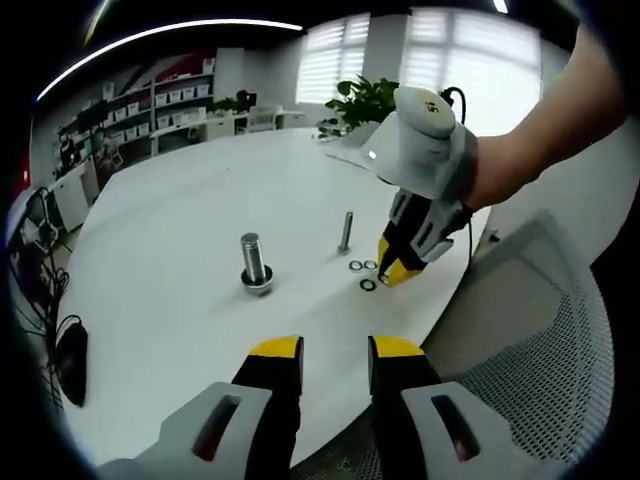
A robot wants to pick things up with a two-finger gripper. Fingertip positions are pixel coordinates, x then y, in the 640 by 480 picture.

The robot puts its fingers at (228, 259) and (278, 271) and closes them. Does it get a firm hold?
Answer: Yes

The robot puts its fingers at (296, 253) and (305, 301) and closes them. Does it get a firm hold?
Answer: No

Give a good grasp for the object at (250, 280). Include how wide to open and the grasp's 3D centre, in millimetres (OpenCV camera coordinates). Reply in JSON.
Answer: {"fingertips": [[238, 269], [270, 259]], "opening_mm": 36, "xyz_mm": [-78, 21, 203]}

